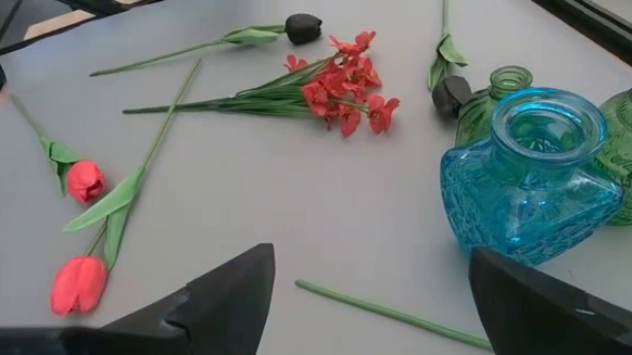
What's the sideways correction so the jaws line up with the bare green stem at (395, 315)? Answer in centimetres.
2.6 right
After going 7 centimeters forward, am I still short of the bare green stem at (395, 315)? Answer yes or no.
Yes
To point my fingers straight at the bare green stem at (395, 315), up or down in my image?
down
